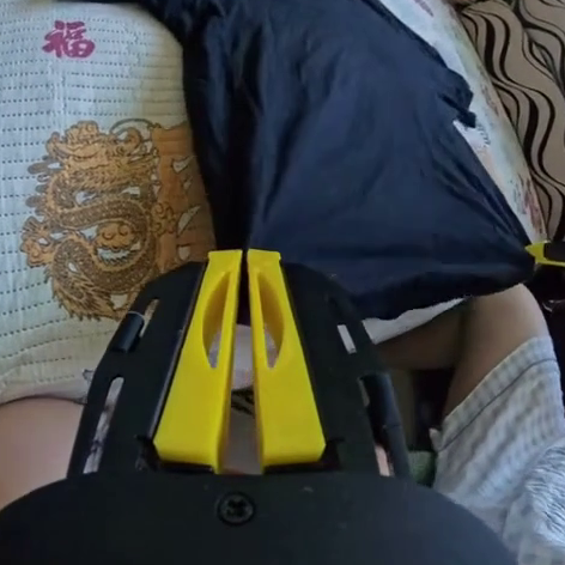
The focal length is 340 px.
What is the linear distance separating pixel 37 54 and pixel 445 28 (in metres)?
1.18

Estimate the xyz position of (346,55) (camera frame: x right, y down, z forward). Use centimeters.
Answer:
(10.3, -33.0, 42.3)

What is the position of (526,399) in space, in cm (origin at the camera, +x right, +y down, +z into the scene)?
(33.0, 16.3, 37.9)

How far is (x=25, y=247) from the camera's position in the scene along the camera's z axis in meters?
0.20

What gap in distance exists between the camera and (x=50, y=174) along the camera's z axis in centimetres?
21.5

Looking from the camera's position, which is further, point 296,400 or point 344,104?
point 344,104

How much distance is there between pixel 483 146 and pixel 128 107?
806mm

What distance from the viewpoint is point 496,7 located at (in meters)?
0.90

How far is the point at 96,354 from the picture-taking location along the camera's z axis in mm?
219

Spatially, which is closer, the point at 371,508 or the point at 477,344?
the point at 371,508

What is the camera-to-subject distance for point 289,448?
66 millimetres

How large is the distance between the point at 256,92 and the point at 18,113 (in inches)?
8.78

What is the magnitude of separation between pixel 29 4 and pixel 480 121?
981 millimetres

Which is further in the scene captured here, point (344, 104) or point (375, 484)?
point (344, 104)

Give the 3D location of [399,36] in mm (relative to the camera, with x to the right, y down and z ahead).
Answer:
(250, -482, 543)

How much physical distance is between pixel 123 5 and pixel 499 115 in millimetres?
1169

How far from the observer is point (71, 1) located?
22.2cm

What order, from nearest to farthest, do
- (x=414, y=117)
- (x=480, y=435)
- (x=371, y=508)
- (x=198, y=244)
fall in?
(x=371, y=508)
(x=198, y=244)
(x=480, y=435)
(x=414, y=117)

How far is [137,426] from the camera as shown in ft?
0.21

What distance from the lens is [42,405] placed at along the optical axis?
19.2 centimetres

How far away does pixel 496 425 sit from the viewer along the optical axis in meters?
0.38

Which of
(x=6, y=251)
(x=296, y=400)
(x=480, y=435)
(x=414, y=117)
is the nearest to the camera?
(x=296, y=400)

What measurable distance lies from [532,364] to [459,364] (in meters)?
0.15
